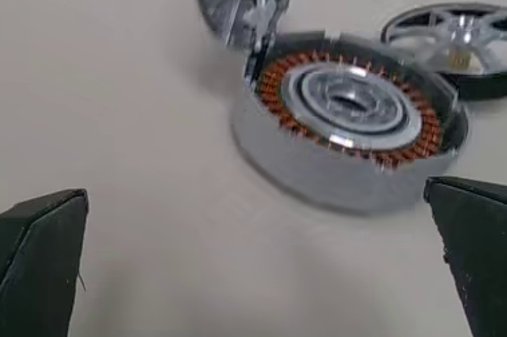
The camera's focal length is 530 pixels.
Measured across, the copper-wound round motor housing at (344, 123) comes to 8.2 cm.
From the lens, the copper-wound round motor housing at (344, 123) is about 20.1 cm away.
